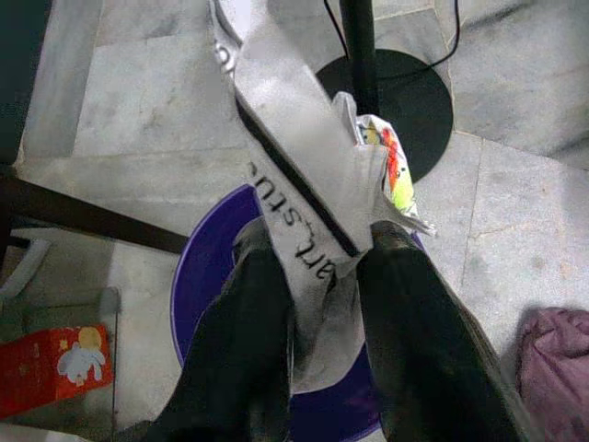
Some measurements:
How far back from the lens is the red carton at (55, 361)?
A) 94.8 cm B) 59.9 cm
B
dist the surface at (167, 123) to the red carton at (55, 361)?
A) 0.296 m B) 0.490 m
B
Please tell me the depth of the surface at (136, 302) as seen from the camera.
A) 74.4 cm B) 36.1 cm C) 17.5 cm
A
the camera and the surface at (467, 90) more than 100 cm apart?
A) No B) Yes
A
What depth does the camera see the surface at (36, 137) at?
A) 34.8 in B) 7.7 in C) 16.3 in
A
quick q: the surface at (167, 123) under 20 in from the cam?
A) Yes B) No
B
